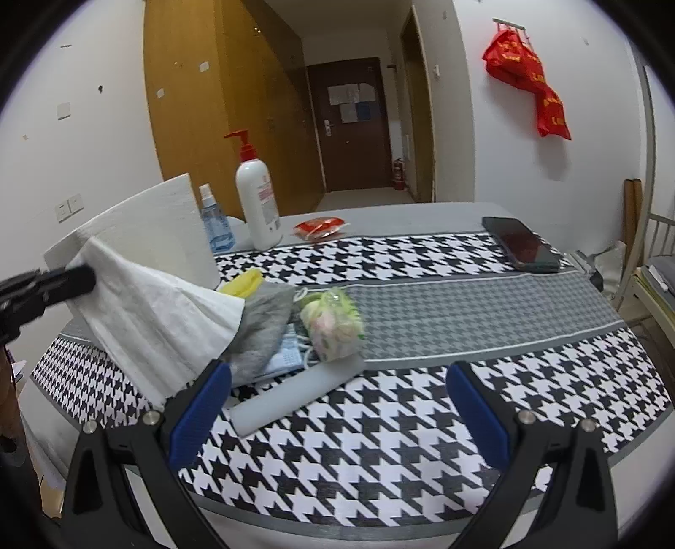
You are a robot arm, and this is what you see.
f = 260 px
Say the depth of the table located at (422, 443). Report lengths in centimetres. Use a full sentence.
The distance between the lens and the table located at (422, 443) is 13.3cm.

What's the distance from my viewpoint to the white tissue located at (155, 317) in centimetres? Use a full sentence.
As far as I can tell, the white tissue located at (155, 317) is 13.1cm from the camera.

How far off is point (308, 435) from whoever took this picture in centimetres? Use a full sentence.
The depth of point (308, 435) is 15.0cm.

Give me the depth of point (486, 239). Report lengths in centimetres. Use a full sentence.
Point (486, 239) is at a depth of 34.1cm.

